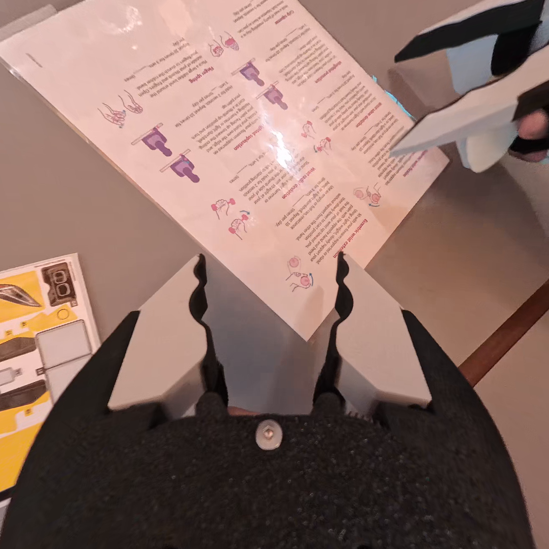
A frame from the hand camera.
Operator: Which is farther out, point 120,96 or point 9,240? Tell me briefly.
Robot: As for point 120,96 and point 9,240, the farther away is point 120,96.
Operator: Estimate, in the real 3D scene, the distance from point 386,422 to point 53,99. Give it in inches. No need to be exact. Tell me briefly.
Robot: Point 53,99 lies at a distance from point 386,422 of about 10 inches.
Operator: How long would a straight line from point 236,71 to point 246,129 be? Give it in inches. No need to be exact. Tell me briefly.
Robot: Between point 236,71 and point 246,129, the distance is 2 inches.
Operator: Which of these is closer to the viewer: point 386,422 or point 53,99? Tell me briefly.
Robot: Measured from the camera, the closer of point 386,422 and point 53,99 is point 386,422.
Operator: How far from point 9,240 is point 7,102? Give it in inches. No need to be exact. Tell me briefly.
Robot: As the crow flies, point 7,102 to point 9,240 is 4 inches.
